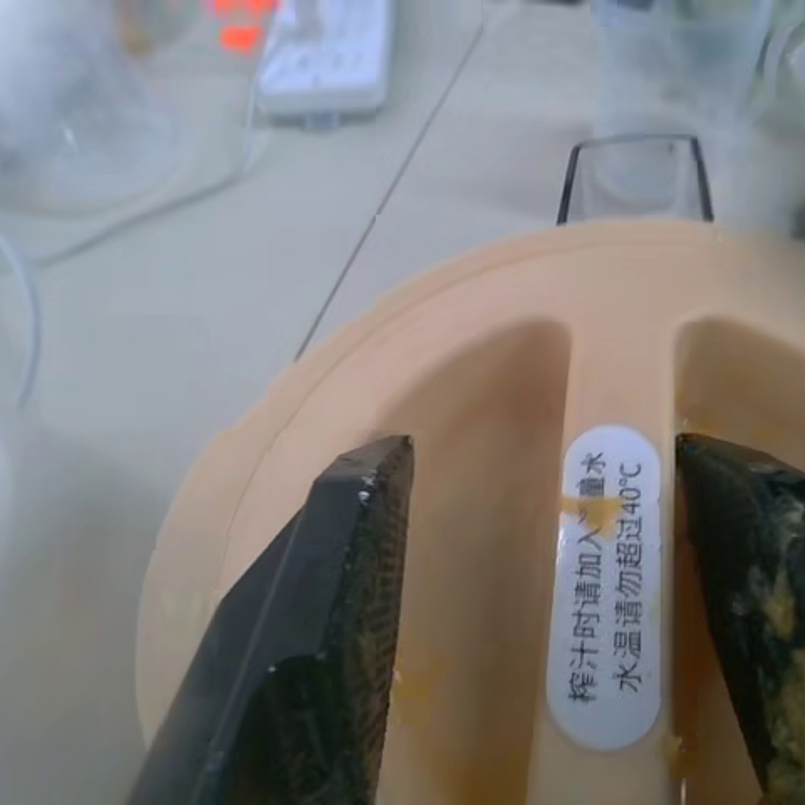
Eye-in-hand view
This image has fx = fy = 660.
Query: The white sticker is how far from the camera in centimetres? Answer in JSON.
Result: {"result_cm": 8.4}
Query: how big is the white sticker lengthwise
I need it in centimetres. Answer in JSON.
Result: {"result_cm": 4.4}
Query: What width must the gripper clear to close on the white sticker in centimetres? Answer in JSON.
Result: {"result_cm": 1.3}
